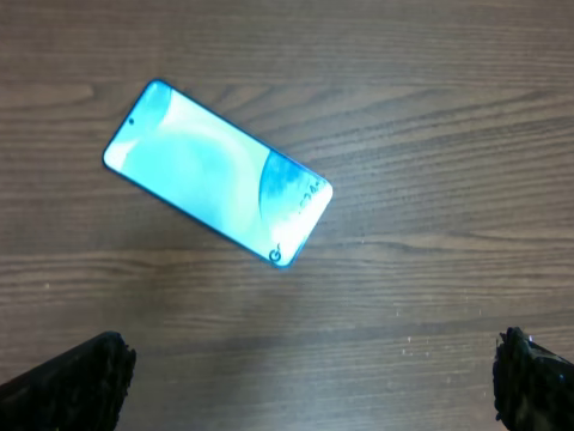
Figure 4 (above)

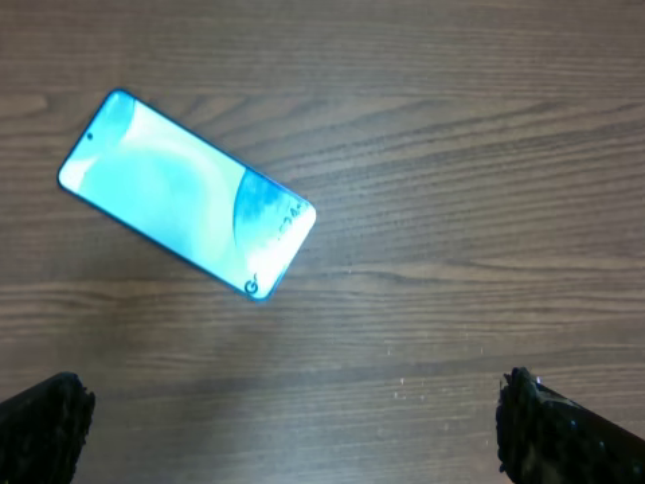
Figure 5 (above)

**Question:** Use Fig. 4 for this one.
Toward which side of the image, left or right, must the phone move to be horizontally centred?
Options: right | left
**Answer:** right

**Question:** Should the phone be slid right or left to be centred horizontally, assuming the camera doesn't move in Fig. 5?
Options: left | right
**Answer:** right

